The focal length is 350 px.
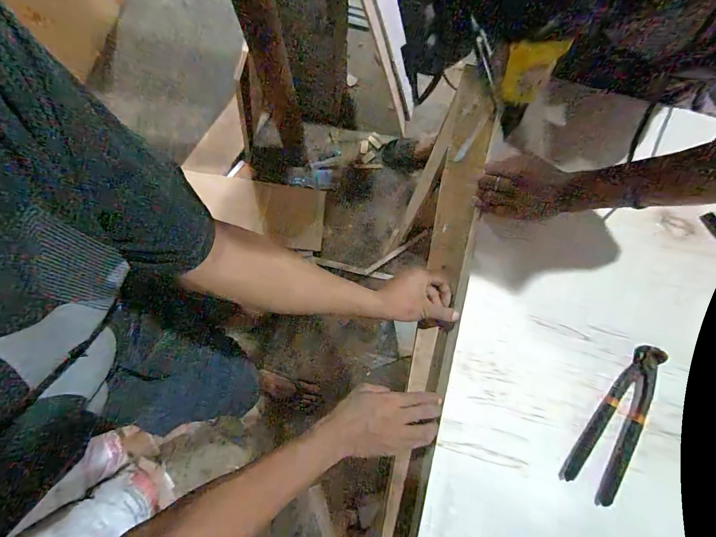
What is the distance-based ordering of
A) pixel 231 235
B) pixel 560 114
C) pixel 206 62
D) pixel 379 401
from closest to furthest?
pixel 231 235 < pixel 379 401 < pixel 560 114 < pixel 206 62

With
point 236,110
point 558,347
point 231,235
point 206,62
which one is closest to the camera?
point 231,235

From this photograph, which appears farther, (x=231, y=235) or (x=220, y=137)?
(x=220, y=137)

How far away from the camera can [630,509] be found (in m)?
0.46

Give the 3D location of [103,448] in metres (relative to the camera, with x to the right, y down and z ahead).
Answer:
(-0.859, 0.608, 1.170)

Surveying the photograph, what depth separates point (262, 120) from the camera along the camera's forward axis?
137.1 cm

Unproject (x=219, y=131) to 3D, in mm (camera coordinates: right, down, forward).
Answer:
(-556, -550, 1391)

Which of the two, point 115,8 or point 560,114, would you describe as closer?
point 560,114

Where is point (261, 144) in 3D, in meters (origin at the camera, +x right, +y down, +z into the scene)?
(-0.395, -0.504, 1.410)

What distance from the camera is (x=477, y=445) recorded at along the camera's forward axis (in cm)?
47.0

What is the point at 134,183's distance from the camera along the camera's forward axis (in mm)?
275

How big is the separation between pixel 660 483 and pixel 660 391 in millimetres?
121

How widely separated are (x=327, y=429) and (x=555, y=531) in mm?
329

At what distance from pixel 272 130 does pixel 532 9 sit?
119.5cm

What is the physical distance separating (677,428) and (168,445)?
55.39 inches

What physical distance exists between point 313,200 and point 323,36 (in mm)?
578

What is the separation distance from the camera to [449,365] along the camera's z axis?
49.3 cm

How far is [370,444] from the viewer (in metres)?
0.43

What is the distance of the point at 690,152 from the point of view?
40.1cm

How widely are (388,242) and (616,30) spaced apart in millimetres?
1069

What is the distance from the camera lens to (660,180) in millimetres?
426

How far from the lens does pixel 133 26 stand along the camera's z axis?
1534 millimetres

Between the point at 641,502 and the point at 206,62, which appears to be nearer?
the point at 641,502
